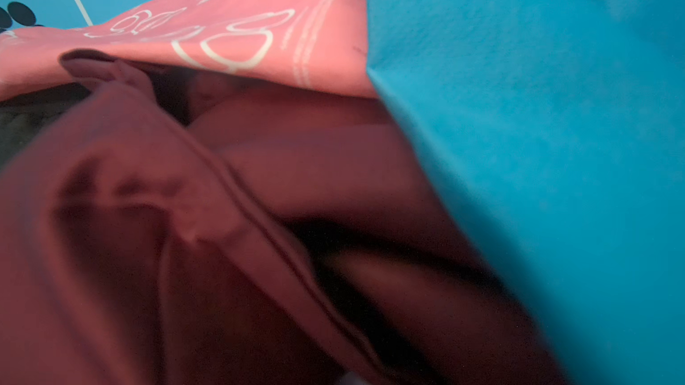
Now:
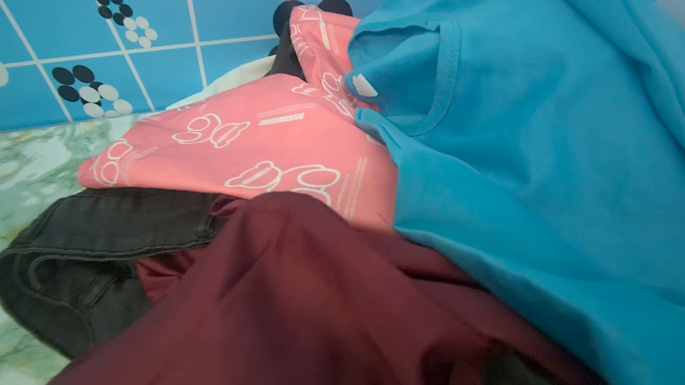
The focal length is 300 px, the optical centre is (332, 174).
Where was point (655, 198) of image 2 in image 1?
out of view
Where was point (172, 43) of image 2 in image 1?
out of view
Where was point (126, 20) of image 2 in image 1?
out of view
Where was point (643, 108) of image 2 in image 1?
out of view
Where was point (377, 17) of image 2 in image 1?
out of view
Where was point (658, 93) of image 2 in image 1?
out of view
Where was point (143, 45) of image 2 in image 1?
out of view
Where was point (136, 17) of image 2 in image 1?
out of view
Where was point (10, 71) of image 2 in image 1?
out of view
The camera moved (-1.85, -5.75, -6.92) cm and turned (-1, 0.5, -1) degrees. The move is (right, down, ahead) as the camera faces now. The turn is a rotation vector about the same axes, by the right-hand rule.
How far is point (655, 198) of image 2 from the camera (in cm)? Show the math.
In image 1: out of view, so can't triangulate
Estimated depth ≈ 16.1 cm
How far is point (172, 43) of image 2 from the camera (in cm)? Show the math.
In image 1: out of view, so can't triangulate
Estimated depth ≈ 40.8 cm
